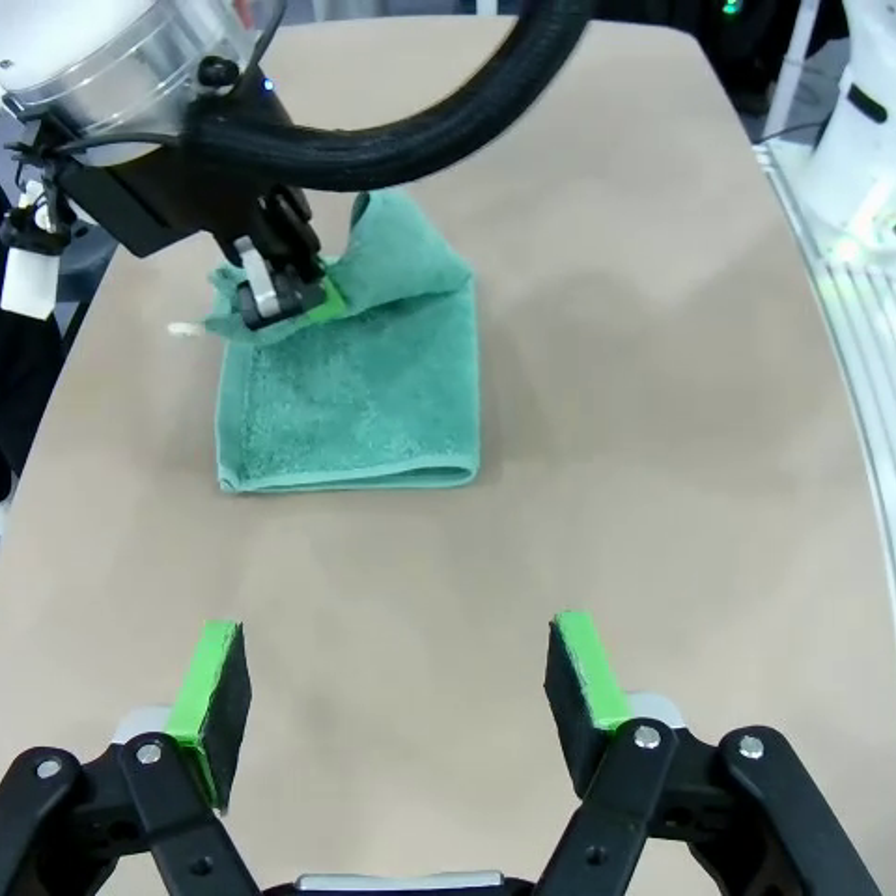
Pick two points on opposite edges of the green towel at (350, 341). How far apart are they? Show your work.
Physical size ≈ 17.4 cm
Edge pixels: (227, 346), (477, 336)
Apparent size = √((477 - 227)² + (346 - 336)²) = 250 px
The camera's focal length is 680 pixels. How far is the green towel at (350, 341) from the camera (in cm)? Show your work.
Distance = focal length × physical size / apparent size = 680 × 17.4 / 250 = 47.3 cm
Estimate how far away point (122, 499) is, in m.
0.429
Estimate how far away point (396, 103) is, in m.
0.630
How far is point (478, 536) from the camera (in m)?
0.395
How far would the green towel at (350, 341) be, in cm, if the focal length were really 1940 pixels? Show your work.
Distance = focal length × physical size / apparent size = 1940 × 17.4 / 250 = 135.0 cm
